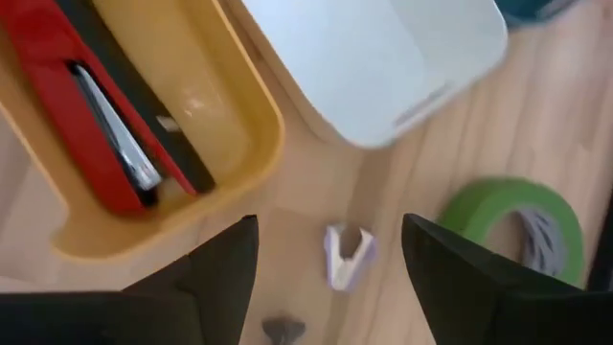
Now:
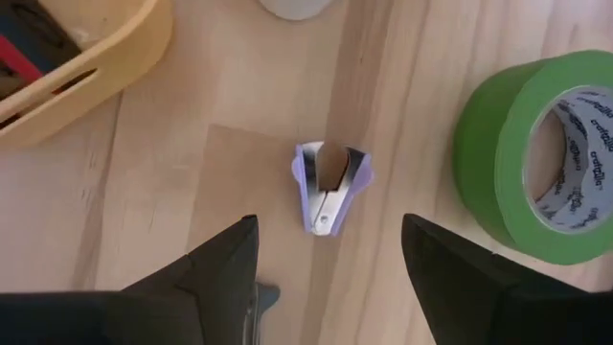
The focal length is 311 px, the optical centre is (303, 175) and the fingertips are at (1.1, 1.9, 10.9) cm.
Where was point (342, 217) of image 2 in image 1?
[354, 277]
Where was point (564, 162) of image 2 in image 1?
[524, 248]
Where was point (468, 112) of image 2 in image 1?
[449, 209]
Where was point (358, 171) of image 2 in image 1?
[367, 247]
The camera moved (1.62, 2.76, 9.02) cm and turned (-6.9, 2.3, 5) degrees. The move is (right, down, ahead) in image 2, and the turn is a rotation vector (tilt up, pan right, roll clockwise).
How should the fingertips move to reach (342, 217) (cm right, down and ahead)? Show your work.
In image 1: (354, 277)
Lens distortion: small, but the parallax is too slight for a reliable depth
Depth by eye ≈ 18.6 cm
Right of the camera = (x - centre x) × depth / focal length = (342 - 303) × 18.6 / 311 = 2.3 cm
Down from the camera = (y - centre y) × depth / focal length = (217 - 175) × 18.6 / 311 = 2.5 cm
Offset = (right, down, depth) - fingertips = (2.3, 2.5, 18.6) - (1.1, 1.9, 10.9) = (1.2, 0.6, 7.7) cm
Between the fingers? no
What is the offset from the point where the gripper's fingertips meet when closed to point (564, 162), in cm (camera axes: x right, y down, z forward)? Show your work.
In image 1: (524, 248)
Lens distortion: small
Corrected for the turn = (524, 248) rotated by (6.9, -2.3, -5) degrees = (506, 190)
Shift in x = 506 - 564 = -58 px
Pixels from centre = 506 - 303 = 203 px
Depth = (focal length × move right - pixels from centre × move ahead) / shift = (311 × 1.62 - 203 × 9.02) / (-58) = (503.82 - 1831.06) / (-58) = -1327.24 / (-58) = 22.9 cm
Right of the camera ≈ 19.5 cm
Down from the camera ≈ -0.9 cm
Offset = (right, down, depth) - fingertips = (19.5, -0.9, 22.9) - (1.1, 1.9, 10.9) = (18.4, -2.8, 12.0) cm
Between the fingers? no
